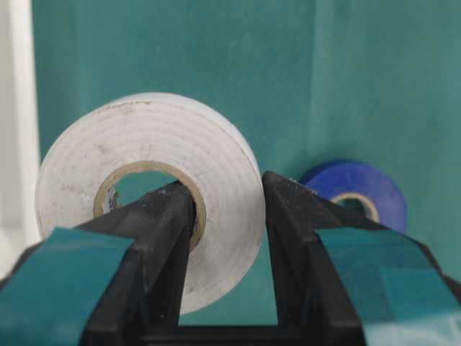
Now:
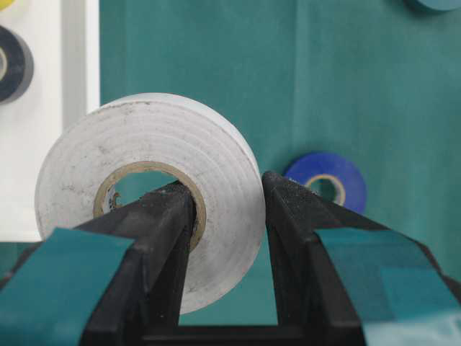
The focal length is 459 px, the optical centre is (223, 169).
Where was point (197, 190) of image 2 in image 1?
moved
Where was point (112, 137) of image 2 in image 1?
moved
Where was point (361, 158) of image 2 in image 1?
[399, 169]
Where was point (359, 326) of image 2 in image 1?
on the gripper
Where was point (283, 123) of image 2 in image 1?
[297, 124]
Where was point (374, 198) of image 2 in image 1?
[415, 219]
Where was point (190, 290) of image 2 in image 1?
moved
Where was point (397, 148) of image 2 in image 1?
[444, 154]
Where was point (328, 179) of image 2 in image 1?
[358, 198]
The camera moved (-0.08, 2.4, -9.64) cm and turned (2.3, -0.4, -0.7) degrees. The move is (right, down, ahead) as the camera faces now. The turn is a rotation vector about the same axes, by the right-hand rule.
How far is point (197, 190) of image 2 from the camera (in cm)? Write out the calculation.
Match in image 1: it moved, so can't triangulate
Depth ≈ 14.5 cm
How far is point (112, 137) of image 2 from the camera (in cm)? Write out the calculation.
Match in image 1: it moved, so can't triangulate
Depth ≈ 13.7 cm
